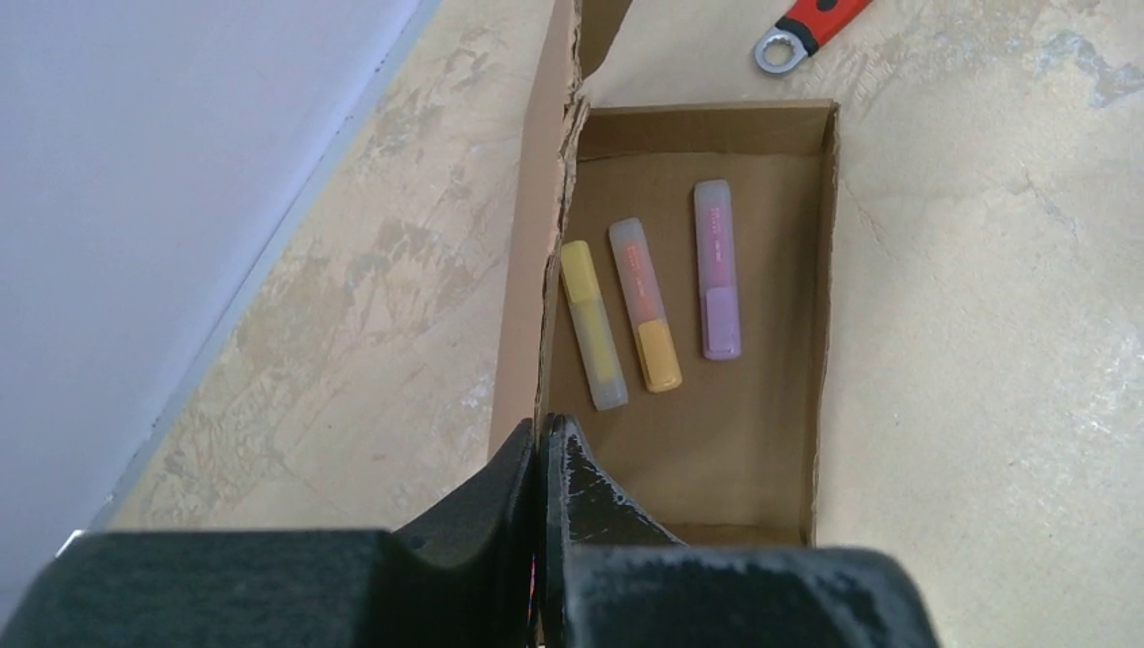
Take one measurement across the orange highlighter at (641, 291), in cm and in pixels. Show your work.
Actual span ≈ 11.9 cm
Opposite edges: (624, 220), (666, 389)
Span in pixels = √((666 − 624)² + (389 − 220)²) = 174 px
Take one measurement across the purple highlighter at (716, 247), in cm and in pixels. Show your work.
Actual span ≈ 11.9 cm
Opposite edges: (712, 181), (723, 359)
Span in pixels = √((723 − 712)² + (359 − 181)²) = 178 px
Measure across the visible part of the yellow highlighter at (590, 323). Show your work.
Actual span ≈ 11.6 cm
Opposite edges: (569, 243), (612, 406)
Span in pixels = √((612 − 569)² + (406 − 243)²) = 169 px
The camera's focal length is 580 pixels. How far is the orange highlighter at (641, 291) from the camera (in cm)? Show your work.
Distance from the camera = focal length × actual span ÷ span in pixels = 580 × 11.9 ÷ 174 = 39.7 cm
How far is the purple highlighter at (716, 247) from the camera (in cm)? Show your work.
Distance from the camera = focal length × actual span ÷ span in pixels = 580 × 11.9 ÷ 178 = 38.8 cm
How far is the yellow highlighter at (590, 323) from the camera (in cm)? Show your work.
Distance from the camera = focal length × actual span ÷ span in pixels = 580 × 11.6 ÷ 169 = 39.8 cm
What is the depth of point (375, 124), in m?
0.487
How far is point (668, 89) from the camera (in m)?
0.416
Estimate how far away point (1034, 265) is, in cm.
33.6
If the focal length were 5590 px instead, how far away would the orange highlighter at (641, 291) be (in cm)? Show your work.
Distance from the camera = focal length × actual span ÷ span in pixels = 5590 × 11.9 ÷ 174 = 382.3 cm
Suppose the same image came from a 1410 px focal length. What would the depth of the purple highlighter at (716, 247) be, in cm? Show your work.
Distance from the camera = focal length × actual span ÷ span in pixels = 1410 × 11.9 ÷ 178 = 94.3 cm
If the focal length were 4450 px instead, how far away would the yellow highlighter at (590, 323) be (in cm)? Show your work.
Distance from the camera = focal length × actual span ÷ span in pixels = 4450 × 11.6 ÷ 169 = 305.4 cm
